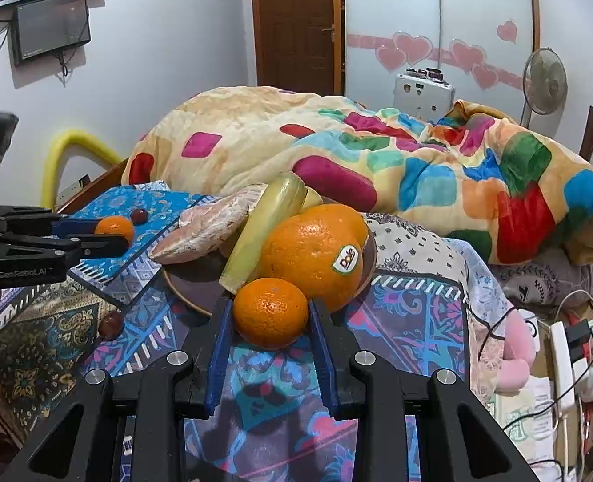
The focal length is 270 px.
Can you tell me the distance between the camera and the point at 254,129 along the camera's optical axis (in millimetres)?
607

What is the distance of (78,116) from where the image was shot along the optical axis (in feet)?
3.001

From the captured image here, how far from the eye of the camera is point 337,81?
69.02 inches

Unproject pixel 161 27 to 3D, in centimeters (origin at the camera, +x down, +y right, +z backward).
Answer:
(-138.1, -82.1, -120.2)

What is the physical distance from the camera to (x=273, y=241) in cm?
16.9

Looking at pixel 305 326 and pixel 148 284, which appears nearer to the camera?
pixel 305 326

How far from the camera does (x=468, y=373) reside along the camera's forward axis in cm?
15.8

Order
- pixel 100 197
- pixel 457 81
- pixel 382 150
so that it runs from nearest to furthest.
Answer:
pixel 100 197
pixel 382 150
pixel 457 81

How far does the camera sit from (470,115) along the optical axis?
765mm

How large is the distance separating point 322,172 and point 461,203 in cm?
26.4

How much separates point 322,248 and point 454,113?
1063 millimetres

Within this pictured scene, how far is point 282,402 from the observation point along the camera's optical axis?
0.494 ft

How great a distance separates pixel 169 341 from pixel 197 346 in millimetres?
123

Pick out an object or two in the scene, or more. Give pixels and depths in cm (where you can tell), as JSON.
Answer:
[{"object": "fan", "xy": [544, 80]}, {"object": "yellow-green banana-like fruit", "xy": [262, 225], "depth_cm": 20.6}, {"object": "large orange", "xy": [310, 252], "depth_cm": 15.6}]

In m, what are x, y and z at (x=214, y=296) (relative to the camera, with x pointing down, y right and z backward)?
(0.043, -0.064, -0.204)

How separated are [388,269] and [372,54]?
6.336ft

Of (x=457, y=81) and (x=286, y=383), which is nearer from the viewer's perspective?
(x=286, y=383)

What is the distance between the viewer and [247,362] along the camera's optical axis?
17.1 cm
